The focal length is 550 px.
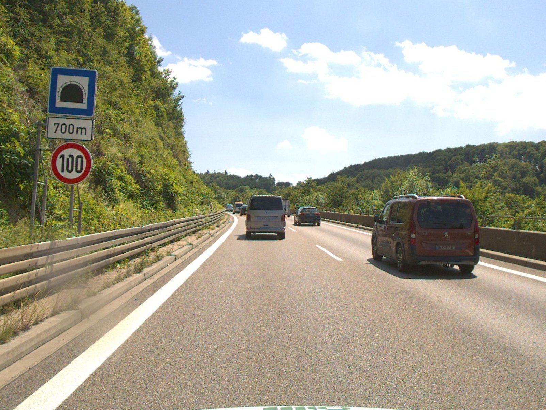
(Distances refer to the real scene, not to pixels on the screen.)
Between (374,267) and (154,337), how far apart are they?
333 inches

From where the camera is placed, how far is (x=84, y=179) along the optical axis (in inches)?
394

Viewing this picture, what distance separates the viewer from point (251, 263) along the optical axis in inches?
578

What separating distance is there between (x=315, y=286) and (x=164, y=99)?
62642mm

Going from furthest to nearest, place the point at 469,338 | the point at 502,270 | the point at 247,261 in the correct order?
1. the point at 247,261
2. the point at 502,270
3. the point at 469,338

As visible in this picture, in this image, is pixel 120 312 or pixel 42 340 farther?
pixel 120 312

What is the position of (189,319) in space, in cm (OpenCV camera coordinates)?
(-113, 147, 745)

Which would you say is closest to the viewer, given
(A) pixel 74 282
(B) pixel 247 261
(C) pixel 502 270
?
(A) pixel 74 282

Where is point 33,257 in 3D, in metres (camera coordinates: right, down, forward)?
(-3.24, 0.68, 7.49)

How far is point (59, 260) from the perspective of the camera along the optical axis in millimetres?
8364

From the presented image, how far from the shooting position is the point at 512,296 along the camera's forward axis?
9.83 metres

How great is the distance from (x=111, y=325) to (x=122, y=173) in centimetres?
1971

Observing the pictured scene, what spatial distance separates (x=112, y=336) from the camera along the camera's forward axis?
21.1ft

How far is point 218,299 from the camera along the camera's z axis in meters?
9.08

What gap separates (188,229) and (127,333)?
17266 mm

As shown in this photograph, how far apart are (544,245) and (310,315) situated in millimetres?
10213

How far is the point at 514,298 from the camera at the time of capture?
962 cm

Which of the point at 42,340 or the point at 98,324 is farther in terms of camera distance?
the point at 98,324

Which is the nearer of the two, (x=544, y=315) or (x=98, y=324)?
(x=98, y=324)

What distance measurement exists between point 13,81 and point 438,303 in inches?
614

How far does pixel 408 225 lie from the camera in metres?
12.8

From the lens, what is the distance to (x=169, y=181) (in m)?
32.0

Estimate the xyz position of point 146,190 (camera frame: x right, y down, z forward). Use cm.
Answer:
(-675, -75, 2952)
